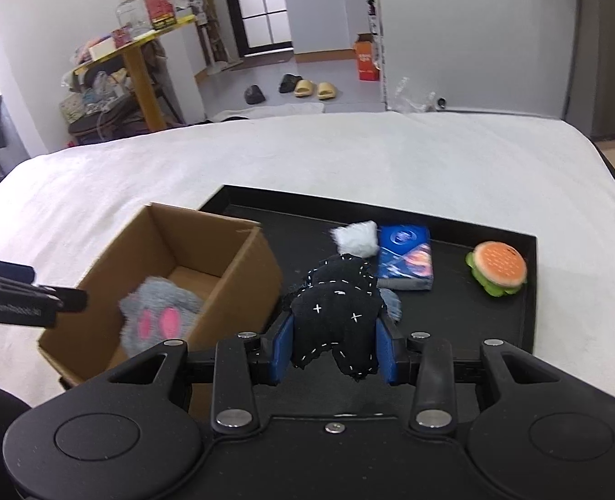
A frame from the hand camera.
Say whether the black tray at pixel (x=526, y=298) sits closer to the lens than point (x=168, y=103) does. yes
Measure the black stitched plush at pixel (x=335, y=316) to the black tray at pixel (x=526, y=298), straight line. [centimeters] 25.0 cm
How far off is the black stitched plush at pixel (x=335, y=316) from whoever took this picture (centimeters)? 13.0 cm
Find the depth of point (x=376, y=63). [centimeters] 180.7 cm
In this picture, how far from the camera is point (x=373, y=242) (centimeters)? 34.8 cm
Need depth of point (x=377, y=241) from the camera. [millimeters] 352 mm
